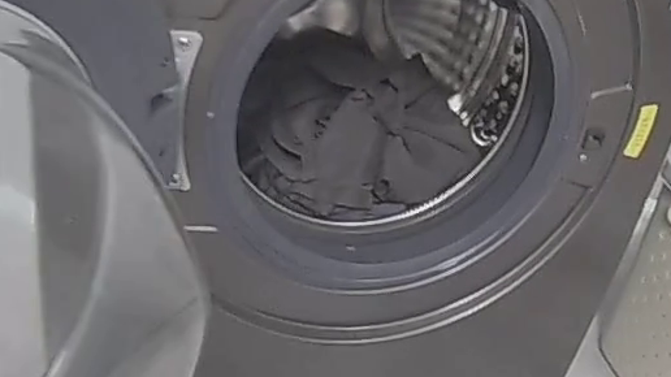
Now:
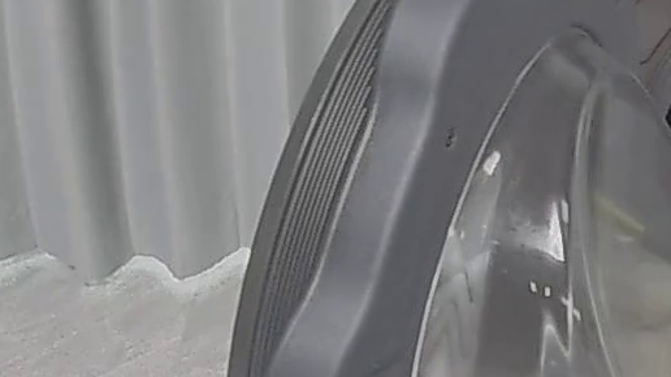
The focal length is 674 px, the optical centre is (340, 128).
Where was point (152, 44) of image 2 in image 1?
out of view
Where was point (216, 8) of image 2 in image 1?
out of view
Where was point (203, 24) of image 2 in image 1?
out of view
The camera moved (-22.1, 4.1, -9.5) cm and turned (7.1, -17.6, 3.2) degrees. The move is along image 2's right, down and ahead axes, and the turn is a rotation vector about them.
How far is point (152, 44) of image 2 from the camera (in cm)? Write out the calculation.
In image 1: out of view, so can't triangulate
Depth ≈ 106.2 cm
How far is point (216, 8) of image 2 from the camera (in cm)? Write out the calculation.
In image 1: out of view, so can't triangulate
Depth ≈ 110.0 cm
